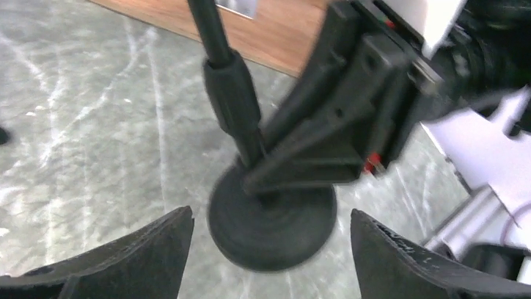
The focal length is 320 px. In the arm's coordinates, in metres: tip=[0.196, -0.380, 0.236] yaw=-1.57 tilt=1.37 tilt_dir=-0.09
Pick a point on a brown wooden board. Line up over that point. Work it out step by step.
Brown wooden board: at (272, 38)
Spot straight below the gripper: (191, 279)
Gap right in the image ≈ 0.065 m
Gap up in the image ≈ 0.353 m
Image right, in the arm's axes = (cos(yaw), sin(yaw)) = (cos(-1.57), sin(-1.57)) = (0.001, -1.000)
Image up, in the arm's axes = (-sin(yaw), cos(yaw)) = (1.000, 0.001)
Move = gap right · image right + gap up · image up = 0.065 · (0.001, -1.000) + 0.353 · (1.000, 0.001) = (0.353, -0.065) m
Target = tip + move = (0.196, -0.380) + (0.353, -0.065) = (0.549, -0.445) m
Length of the move = √(0.353² + (-0.065)²) = 0.359 m
Lined up already (within 0.02 m)? 0.359 ≥ 0.02, so no
